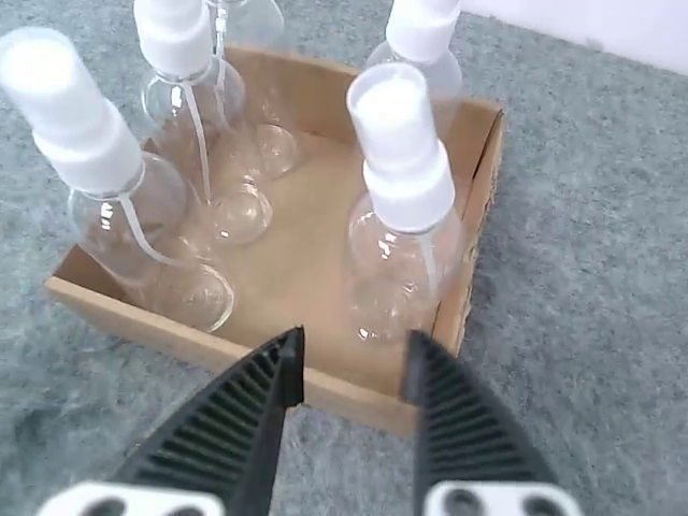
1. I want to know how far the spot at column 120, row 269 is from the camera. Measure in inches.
about 7.6 in
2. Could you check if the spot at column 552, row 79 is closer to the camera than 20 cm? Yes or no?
no
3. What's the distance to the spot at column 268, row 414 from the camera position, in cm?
about 10.1 cm
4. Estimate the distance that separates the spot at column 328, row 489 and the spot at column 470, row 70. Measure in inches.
about 12.1 in
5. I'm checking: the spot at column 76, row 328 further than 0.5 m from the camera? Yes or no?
no
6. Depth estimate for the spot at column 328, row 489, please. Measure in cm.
about 21.6 cm
